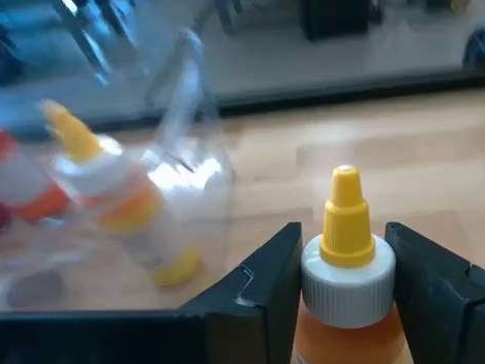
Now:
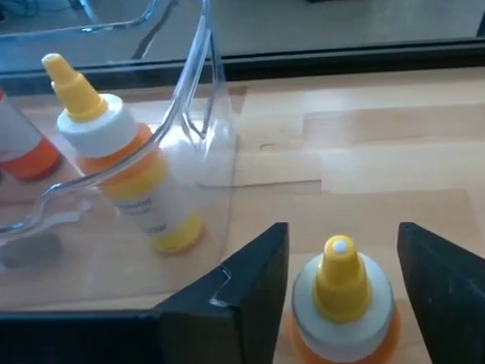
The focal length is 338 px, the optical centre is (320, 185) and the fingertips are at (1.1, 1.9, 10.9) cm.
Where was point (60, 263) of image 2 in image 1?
[62, 300]
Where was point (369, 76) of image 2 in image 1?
[362, 106]
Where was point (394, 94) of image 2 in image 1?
[386, 123]
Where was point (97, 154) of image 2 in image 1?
[97, 193]
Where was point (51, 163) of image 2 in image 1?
[58, 205]
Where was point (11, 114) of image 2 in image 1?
[23, 161]
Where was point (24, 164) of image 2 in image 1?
[32, 207]
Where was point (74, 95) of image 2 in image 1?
[74, 140]
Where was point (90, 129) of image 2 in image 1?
[90, 171]
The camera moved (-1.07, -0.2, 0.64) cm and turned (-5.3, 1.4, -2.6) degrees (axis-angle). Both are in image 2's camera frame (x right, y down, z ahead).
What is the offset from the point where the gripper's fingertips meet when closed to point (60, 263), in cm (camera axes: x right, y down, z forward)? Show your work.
In image 1: (62, 300)
Lens distortion: small
Corrected for the turn = (62, 300) rotated by (5.3, -1.4, 2.6) degrees = (51, 256)
Parallax in x = 51 - 60 = -9 px, too small to triangulate
Depth ≈ 20.8 cm
Right of the camera ≈ -16.2 cm
Down from the camera ≈ 4.9 cm
Offset = (right, down, depth) - fingertips = (-16.2, 4.9, 20.8) - (1.1, 1.9, 10.9) = (-17.3, 3.0, 9.9) cm
Between the fingers? no
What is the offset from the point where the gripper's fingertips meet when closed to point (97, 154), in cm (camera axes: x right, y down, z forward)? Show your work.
In image 1: (97, 193)
Lens distortion: small, but the shift is too small to rely on once the turn is undone
Depth ≈ 13.9 cm
Right of the camera = (x - centre x) * depth / focal length = (97 - 320) * 13.9 / 338 = -9.2 cm
Down from the camera = (y - centre y) * depth / focal length = (154 - 185) * 13.9 / 338 = -1.3 cm
Offset = (right, down, depth) - fingertips = (-9.2, -1.3, 13.9) - (1.1, 1.9, 10.9) = (-10.3, -3.2, 3.0) cm
Between the fingers? no
